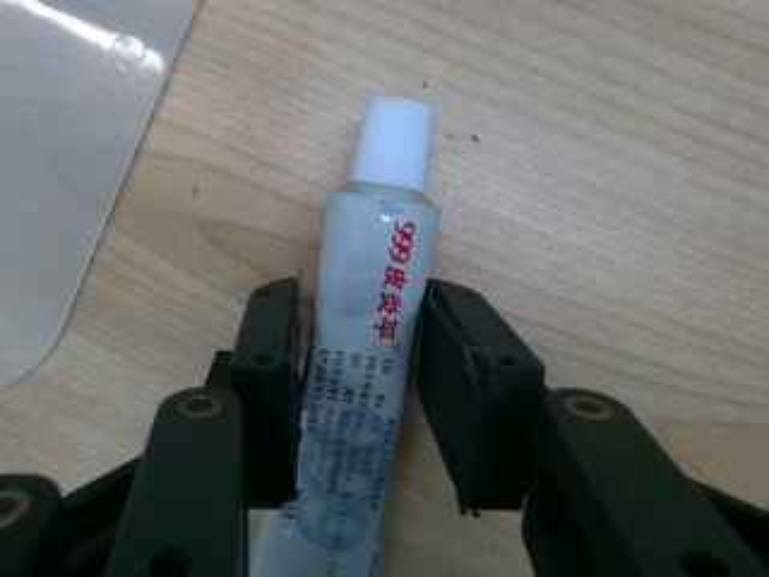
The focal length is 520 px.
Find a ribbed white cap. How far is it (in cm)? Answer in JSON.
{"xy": [392, 147], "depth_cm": 8.4}
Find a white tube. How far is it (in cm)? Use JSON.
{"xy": [323, 534], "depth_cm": 8.9}
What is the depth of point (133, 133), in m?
0.115
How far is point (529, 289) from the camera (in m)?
0.113
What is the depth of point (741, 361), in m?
0.112
